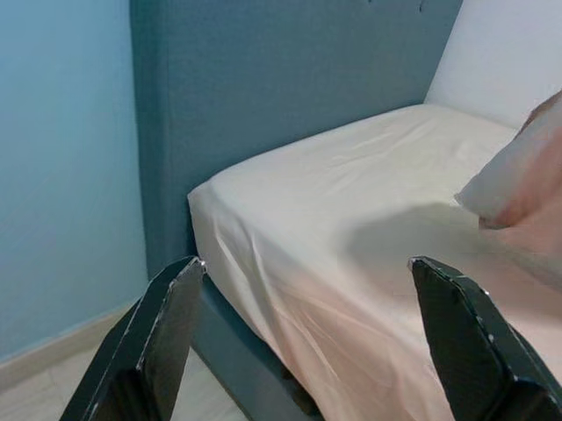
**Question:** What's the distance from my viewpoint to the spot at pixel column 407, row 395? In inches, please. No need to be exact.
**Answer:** 15 in.

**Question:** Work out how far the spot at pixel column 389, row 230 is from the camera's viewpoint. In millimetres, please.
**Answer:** The camera is 532 mm from the spot at pixel column 389, row 230.

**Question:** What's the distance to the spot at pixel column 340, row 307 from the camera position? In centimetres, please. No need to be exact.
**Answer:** Roughly 44 cm.

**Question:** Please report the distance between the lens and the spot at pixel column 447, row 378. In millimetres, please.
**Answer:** It's about 88 mm away.

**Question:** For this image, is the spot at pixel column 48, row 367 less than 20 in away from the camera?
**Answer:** No

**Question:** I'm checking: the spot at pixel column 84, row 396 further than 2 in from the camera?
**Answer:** Yes

